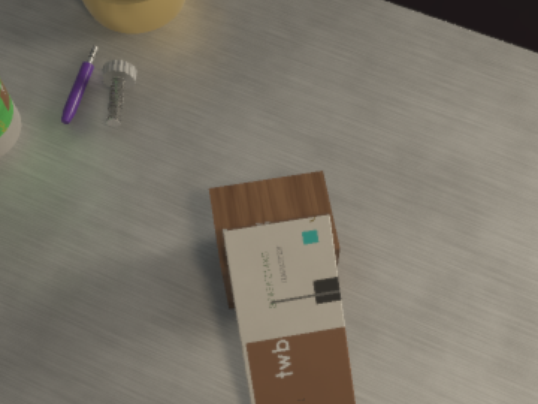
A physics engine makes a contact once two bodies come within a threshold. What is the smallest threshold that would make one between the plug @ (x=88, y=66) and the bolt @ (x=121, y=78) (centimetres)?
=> 0.9
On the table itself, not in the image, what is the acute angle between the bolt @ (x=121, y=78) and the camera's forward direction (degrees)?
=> 4
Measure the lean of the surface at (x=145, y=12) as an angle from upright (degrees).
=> 3
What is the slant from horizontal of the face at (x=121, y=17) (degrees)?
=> 86
